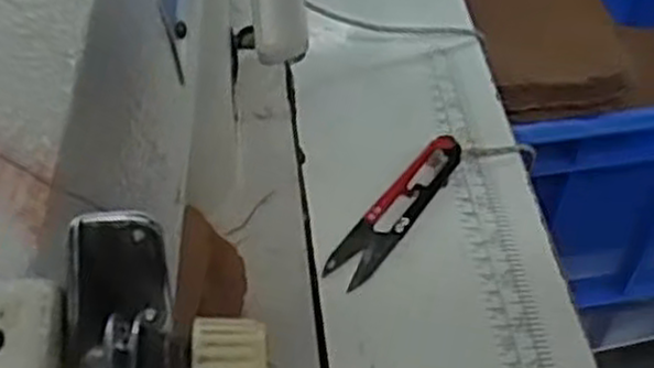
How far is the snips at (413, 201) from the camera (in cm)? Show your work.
Edge pixels: (449, 135), (326, 277)
Actual size ≈ 8.7 cm
Apparent size = √((449 − 326)² + (277 − 135)²) = 188 px
Focal length ≈ 850 px
Distance = focal length × actual size / apparent size = 850 × 8.7 / 188 = 39.3 cm
